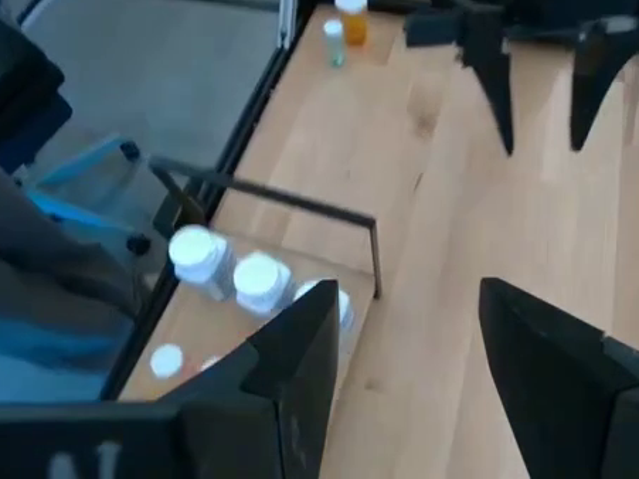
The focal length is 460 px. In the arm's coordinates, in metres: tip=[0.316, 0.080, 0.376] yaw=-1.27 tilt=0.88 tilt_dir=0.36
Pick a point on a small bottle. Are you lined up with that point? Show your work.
Small bottle: pixel (200, 254)
Where the gripper would land if lowered straight down: (408, 438)
Offset right in the image ≈ -0.180 m
Offset up in the image ≈ 0.139 m
Image right, in the arm's axes = (cos(yaw), sin(yaw)) = (cos(-1.27), sin(-1.27)) = (0.296, -0.955)
Image up, in the arm's axes = (-sin(yaw), cos(yaw)) = (0.955, 0.296)
Move = offset right · image right + offset up · image up = -0.180 · (0.296, -0.955) + 0.139 · (0.955, 0.296) = (0.079, 0.213) m
New position = tip + move = (0.316, 0.080) + (0.079, 0.213) = (0.395, 0.293) m
Distance to move = √(0.079² + 0.213²) = 0.227 m
Lined up (within 0.02 m)? 0.227 ≥ 0.02, so no
